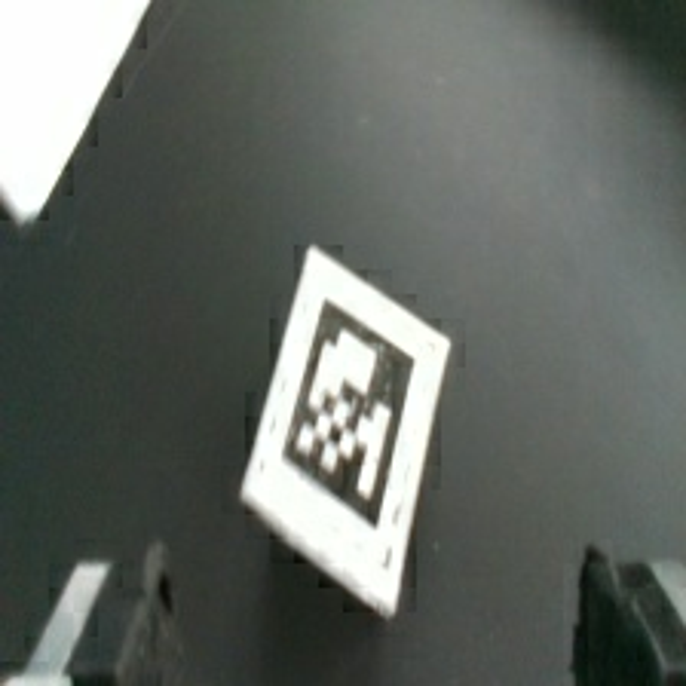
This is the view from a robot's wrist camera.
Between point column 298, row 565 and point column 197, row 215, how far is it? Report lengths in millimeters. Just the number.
60
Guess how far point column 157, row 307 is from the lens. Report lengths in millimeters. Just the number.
127
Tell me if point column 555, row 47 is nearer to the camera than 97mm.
no
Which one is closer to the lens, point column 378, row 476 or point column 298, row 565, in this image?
point column 378, row 476
